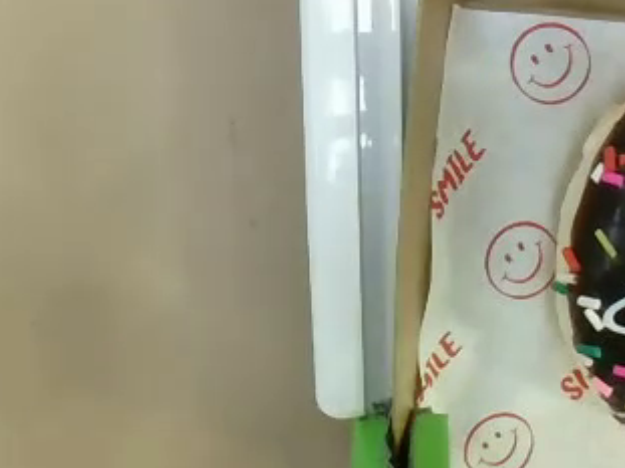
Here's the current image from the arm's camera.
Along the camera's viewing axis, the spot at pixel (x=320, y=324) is 156 mm out.
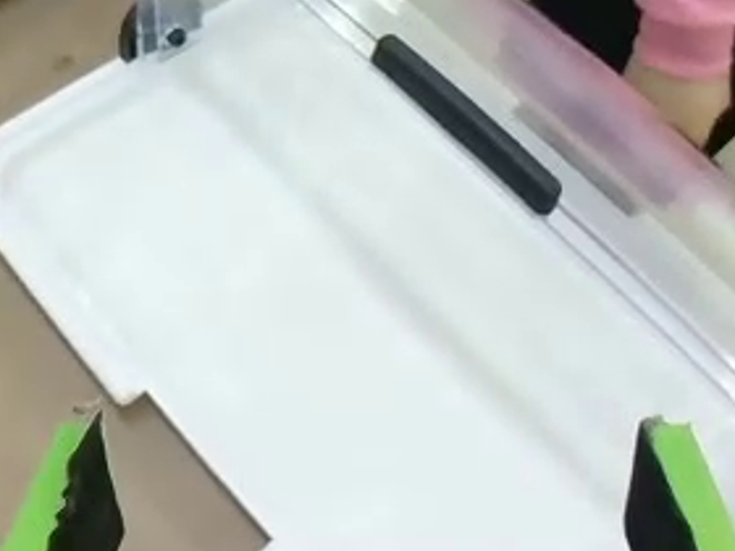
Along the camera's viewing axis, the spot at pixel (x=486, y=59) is 371 mm out.
